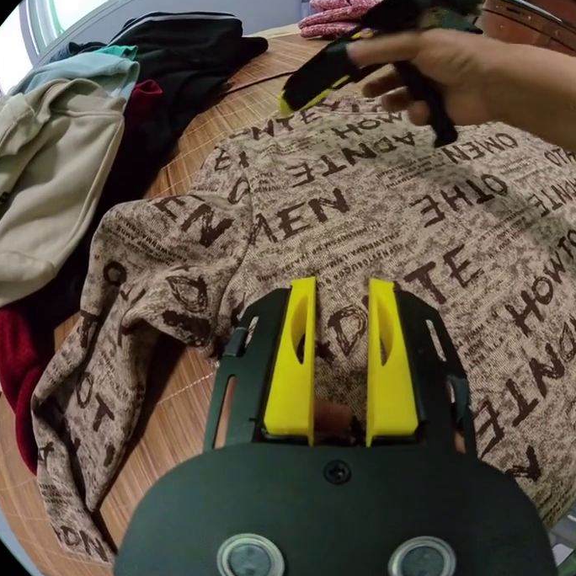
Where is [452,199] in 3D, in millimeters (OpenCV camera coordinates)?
(189, -108, 221)

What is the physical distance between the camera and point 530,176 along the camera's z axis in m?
0.21

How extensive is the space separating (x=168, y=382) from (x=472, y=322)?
28.9cm

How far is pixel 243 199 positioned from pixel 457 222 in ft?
0.79

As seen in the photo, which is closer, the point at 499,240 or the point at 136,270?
the point at 499,240

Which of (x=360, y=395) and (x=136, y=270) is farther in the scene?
(x=136, y=270)

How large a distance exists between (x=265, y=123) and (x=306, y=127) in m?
0.07

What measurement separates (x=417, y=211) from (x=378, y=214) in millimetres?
45

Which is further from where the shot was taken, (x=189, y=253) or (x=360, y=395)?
(x=189, y=253)

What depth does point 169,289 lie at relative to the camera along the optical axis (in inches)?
6.83

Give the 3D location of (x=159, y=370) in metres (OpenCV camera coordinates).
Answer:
(-0.131, 0.080, 0.215)

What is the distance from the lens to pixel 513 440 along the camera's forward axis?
113 millimetres

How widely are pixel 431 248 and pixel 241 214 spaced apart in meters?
0.20

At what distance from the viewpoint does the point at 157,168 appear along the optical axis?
374 millimetres

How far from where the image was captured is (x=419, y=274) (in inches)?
7.75

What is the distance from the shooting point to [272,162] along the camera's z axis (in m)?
0.28

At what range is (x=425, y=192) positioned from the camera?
0.23 meters

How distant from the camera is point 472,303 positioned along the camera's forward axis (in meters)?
0.17

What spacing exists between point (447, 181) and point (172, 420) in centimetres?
40.5

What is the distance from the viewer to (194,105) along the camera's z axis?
429 millimetres

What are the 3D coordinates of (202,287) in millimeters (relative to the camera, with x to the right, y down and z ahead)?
(-71, 0, 192)
